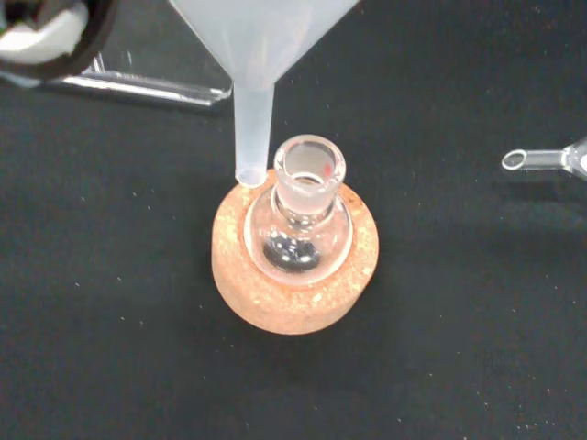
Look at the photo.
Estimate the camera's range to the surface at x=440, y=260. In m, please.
0.299 meters.
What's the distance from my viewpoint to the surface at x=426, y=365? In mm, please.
270 millimeters.
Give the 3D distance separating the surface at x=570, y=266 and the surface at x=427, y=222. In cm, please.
8.0 centimeters.
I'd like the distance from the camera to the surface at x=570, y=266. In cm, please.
30.9 centimeters.
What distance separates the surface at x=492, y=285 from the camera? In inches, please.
11.7 inches.
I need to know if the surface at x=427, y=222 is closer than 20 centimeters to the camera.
No.
